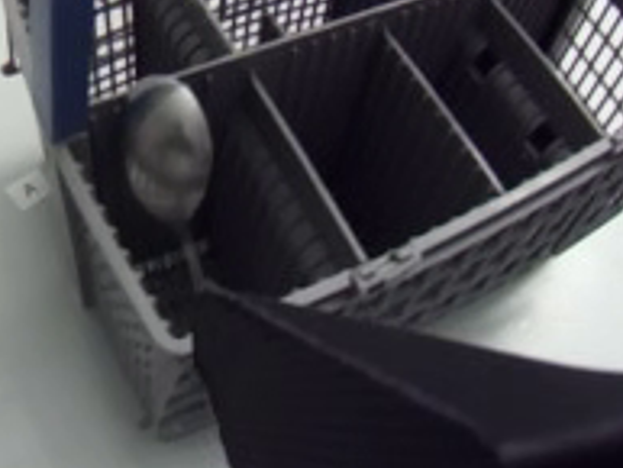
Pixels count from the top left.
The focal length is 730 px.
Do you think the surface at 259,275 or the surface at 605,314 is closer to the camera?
surface at 259,275

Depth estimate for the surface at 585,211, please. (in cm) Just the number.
25.9

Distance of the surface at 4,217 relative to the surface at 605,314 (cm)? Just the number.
28.0

